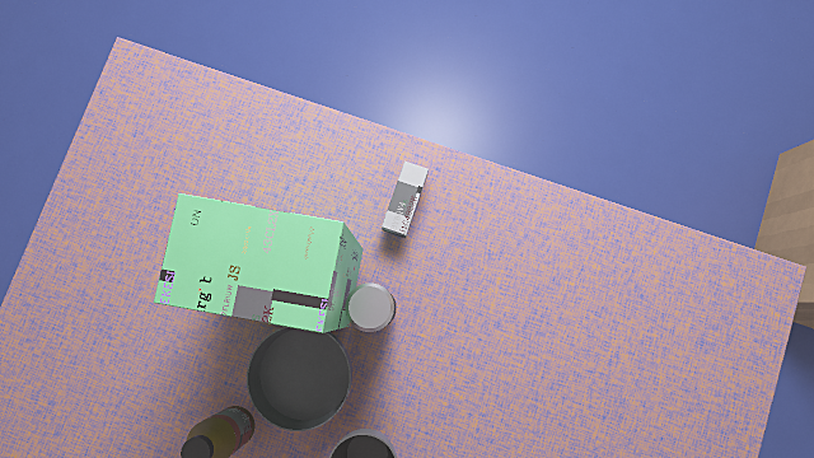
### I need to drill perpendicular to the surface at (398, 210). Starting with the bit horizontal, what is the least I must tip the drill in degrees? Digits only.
90

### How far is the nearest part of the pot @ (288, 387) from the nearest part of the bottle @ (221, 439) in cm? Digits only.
2.2

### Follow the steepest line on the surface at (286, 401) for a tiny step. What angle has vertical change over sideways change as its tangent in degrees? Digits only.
0

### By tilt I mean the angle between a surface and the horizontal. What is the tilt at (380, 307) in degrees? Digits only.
0

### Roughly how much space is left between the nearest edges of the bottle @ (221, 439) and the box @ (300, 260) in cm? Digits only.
12.2

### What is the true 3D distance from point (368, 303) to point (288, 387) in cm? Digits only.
20.0

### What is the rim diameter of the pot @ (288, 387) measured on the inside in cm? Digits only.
12.1

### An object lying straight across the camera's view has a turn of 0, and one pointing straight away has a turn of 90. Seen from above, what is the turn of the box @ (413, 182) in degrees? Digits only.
71

